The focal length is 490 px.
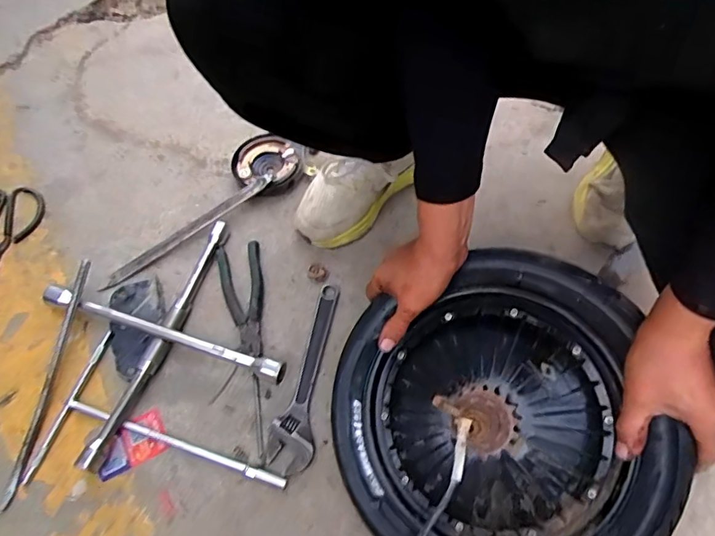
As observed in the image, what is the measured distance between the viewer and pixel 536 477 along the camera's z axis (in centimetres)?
45.5

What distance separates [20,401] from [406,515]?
1.598ft

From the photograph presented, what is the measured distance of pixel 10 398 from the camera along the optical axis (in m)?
0.606

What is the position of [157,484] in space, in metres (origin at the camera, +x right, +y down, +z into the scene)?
(-0.233, 0.253, 0.572)

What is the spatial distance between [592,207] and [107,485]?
0.721m

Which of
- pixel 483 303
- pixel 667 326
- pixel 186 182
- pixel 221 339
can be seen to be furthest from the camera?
pixel 186 182

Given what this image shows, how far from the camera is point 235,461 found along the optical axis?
58.2 centimetres

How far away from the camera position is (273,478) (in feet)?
1.856

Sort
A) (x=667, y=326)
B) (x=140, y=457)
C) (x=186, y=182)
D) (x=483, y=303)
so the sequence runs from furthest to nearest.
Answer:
1. (x=186, y=182)
2. (x=140, y=457)
3. (x=483, y=303)
4. (x=667, y=326)

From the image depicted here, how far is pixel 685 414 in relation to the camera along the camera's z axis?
410 mm

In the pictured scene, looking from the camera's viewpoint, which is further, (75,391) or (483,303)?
(75,391)

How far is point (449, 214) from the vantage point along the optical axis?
0.465m

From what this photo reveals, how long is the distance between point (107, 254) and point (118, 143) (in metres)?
0.213

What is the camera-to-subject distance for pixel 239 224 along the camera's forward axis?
0.724m

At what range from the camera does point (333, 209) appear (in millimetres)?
674

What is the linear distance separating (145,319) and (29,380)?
156 millimetres

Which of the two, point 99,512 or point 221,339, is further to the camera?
point 221,339

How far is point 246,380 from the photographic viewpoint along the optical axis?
62.8 cm

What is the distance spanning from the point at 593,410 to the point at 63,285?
65.5 centimetres

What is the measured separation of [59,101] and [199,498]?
0.686 metres

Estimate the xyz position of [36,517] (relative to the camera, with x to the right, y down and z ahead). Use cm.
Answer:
(-36.0, 28.1, 55.0)

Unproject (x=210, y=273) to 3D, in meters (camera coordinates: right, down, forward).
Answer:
(-0.208, 0.008, 0.693)
